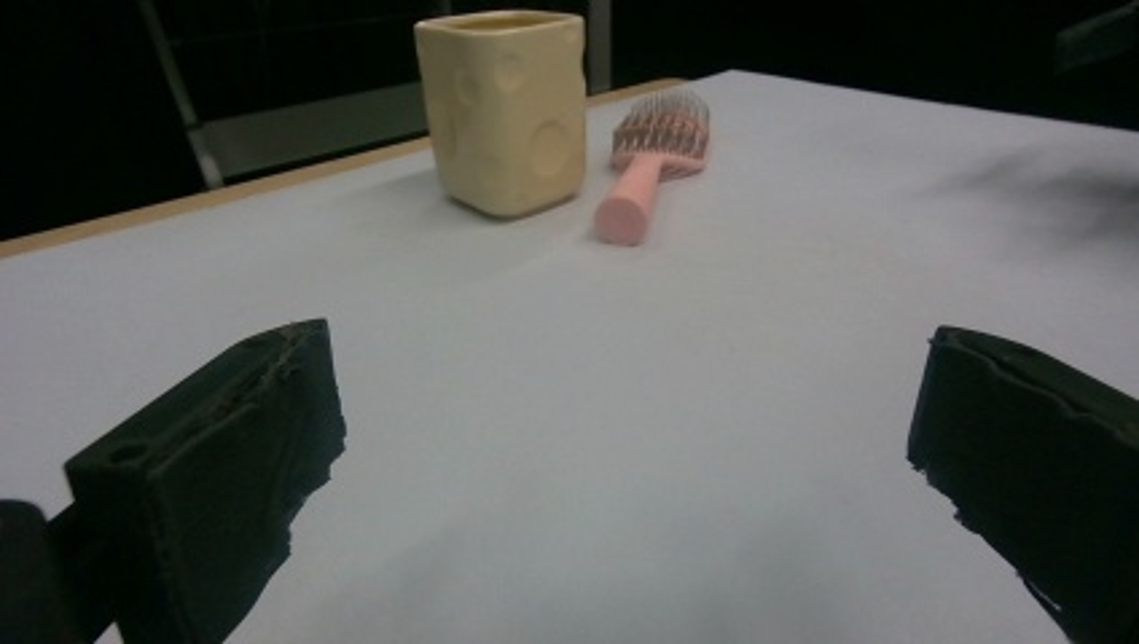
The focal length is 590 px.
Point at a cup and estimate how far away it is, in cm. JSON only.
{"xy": [500, 57], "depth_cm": 31.2}
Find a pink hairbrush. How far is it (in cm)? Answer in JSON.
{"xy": [662, 130], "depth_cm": 42.2}
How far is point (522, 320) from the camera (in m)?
0.278
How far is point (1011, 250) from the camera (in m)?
0.321
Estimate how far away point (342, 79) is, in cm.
166.1
